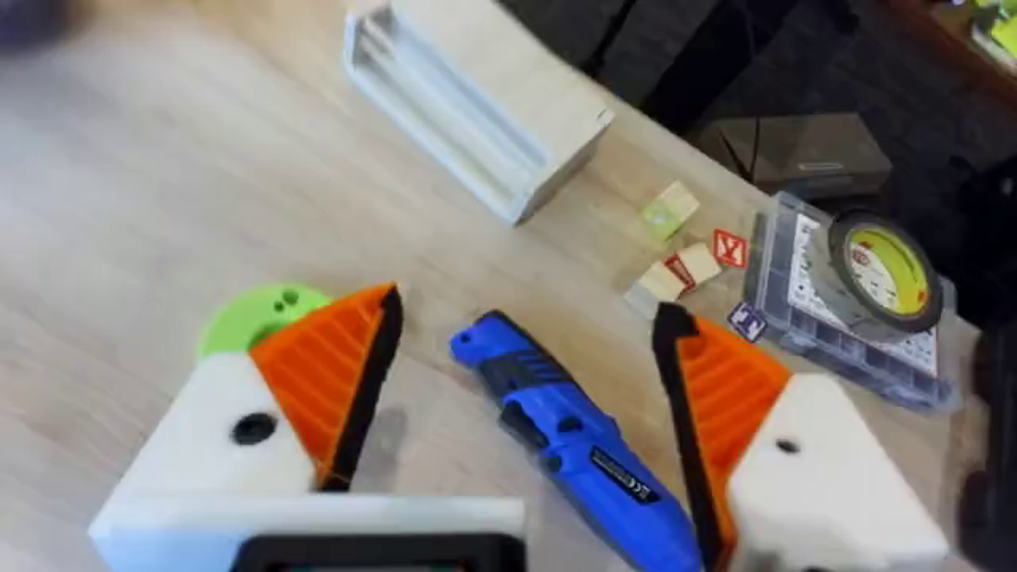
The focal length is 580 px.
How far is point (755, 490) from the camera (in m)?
0.136
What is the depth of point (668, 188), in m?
0.475
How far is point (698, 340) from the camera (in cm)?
18.5
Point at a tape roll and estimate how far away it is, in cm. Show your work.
Pixel: (877, 286)
Endpoints: (835, 217), (909, 334)
Apparent span = sqrt((909 - 835)^2 + (334 - 217)^2) = 138 px
Actual span ≈ 10.6 cm
Distance from the camera = focal length * actual span / apparent span = 580 * 10.6 / 138 = 44.6 cm
